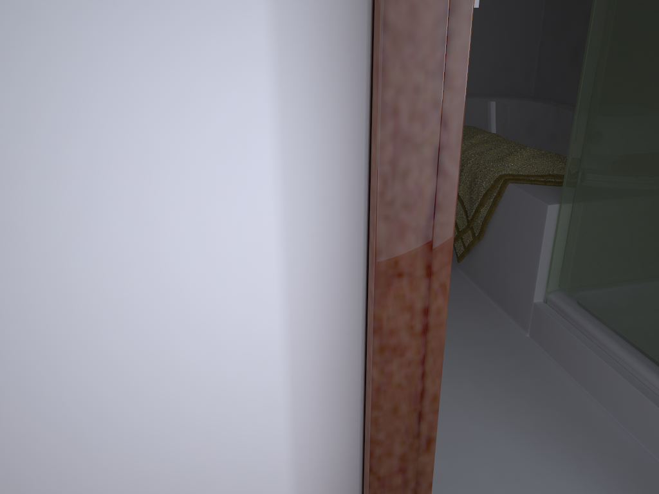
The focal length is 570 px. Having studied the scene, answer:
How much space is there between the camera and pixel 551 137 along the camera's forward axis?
9.86 ft

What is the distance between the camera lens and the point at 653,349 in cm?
142

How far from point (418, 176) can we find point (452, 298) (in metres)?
1.65

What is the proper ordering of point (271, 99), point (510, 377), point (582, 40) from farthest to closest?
point (582, 40)
point (510, 377)
point (271, 99)

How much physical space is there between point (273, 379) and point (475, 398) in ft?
3.60

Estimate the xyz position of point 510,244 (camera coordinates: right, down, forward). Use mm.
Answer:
(604, -8, 1909)

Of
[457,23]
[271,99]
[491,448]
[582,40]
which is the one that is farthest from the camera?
[582,40]

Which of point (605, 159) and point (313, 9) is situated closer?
point (313, 9)

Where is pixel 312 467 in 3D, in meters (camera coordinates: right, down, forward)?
(-0.02, 0.26, 0.68)

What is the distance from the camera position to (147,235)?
1.71 ft

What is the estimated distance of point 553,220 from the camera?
67.0 inches

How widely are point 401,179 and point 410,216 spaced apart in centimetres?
4

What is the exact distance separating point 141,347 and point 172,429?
0.36 ft

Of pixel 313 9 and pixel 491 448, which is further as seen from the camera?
pixel 491 448

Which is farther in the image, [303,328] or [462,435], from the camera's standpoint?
[462,435]

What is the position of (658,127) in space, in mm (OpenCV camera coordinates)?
(766, -278, 1331)

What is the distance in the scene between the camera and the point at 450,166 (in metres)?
0.51

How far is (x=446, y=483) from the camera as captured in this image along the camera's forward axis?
4.27 ft

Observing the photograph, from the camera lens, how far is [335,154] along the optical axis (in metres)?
0.53

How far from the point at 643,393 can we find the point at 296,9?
133cm

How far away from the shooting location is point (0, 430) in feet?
1.85

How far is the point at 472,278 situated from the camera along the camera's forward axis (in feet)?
7.24

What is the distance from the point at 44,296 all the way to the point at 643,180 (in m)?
1.36
